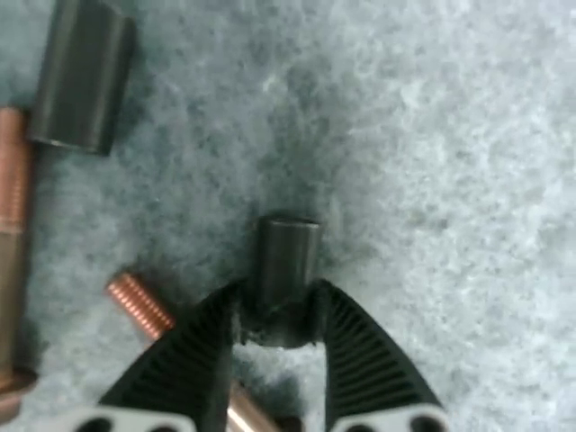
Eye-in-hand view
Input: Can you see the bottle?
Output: Nope.
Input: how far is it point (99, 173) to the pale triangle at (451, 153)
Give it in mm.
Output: Pale triangle not visible.
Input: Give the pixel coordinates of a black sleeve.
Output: (290, 247)
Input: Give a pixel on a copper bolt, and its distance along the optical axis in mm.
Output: (139, 307), 125 mm
